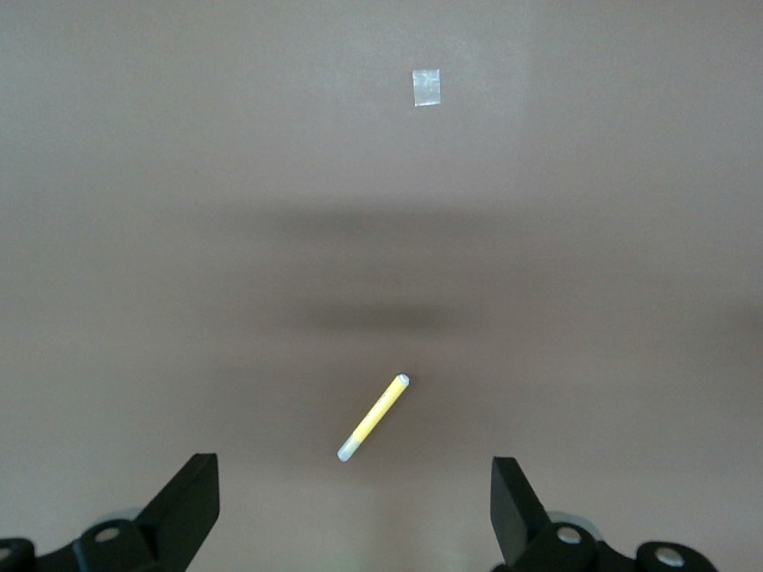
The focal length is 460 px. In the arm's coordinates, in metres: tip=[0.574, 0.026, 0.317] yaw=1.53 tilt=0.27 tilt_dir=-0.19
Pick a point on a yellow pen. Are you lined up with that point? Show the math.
Yellow pen: at (372, 417)
Where the gripper would land: (387, 241)
Gap right in the picture ≈ -0.020 m
Gap up in the picture ≈ -0.201 m
Picture right, in the arm's axes = (cos(yaw), sin(yaw)) = (cos(1.53), sin(1.53)) = (0.041, 0.999)
Picture up, in the arm's axes = (-sin(yaw), cos(yaw)) = (-0.999, 0.041)
Move = gap right × picture right + gap up × picture up = -0.020 × (0.041, 0.999) + (-0.201) × (-0.999, 0.041) = (0.200, -0.028) m
Target = tip + move = (0.574, 0.026) + (0.200, -0.028) = (0.774, -0.002) m
Distance to move = √(0.200² + (-0.028)²) = 0.202 m
Lined up (within 0.02 m)? 0.202 ≥ 0.02, so no
